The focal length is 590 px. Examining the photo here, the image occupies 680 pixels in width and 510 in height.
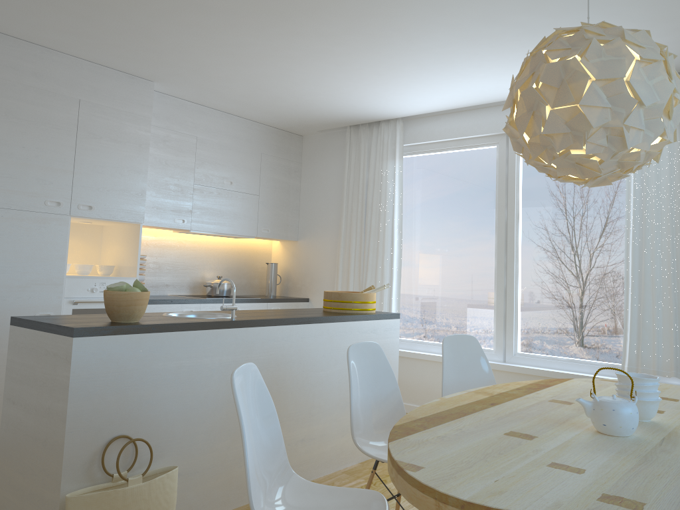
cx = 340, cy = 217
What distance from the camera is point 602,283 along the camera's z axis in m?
4.44

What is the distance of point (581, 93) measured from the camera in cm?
202

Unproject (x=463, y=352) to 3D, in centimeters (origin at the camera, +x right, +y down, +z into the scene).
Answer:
(69, 76, 330)

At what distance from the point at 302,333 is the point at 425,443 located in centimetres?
177

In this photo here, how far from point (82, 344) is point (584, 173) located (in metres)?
2.09

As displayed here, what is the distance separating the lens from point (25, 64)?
157 inches

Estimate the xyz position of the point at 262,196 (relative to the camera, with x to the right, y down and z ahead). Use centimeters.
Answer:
(-78, -21, 595)

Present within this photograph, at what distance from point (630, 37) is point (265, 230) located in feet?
14.4

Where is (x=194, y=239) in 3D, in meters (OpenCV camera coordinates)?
(-1.43, 0.21, 5.75)

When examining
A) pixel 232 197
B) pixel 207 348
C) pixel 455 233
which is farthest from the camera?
pixel 232 197

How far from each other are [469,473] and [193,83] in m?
4.02

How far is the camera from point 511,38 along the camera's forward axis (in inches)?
143

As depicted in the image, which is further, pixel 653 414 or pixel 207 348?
pixel 207 348

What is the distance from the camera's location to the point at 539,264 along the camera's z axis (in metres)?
4.75

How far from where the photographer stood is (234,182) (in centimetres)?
566

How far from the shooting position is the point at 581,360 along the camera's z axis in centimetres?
447

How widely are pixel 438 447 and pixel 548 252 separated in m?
3.36

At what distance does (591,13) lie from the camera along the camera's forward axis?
3.26 m

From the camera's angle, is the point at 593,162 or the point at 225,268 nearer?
the point at 593,162

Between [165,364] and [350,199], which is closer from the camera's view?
[165,364]

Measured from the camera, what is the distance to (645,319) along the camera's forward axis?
4048 mm

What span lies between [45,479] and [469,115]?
4.14m

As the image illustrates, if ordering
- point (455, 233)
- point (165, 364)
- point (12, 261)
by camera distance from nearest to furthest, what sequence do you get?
point (165, 364) < point (12, 261) < point (455, 233)
